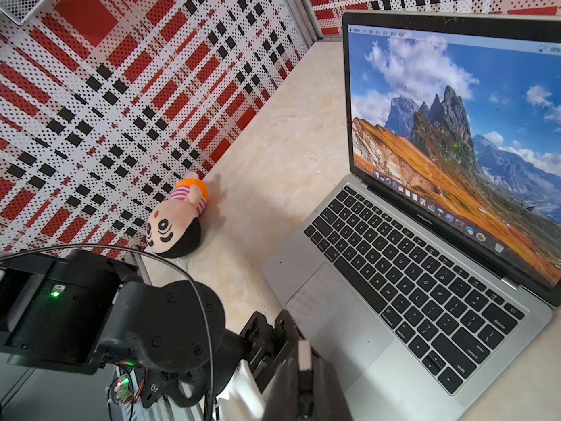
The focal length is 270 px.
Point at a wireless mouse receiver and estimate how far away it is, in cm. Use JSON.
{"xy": [303, 355], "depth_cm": 9.5}
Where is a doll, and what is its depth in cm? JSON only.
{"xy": [178, 219], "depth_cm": 53.4}
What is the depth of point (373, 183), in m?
0.415
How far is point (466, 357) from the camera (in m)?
0.269
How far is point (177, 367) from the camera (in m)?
0.191
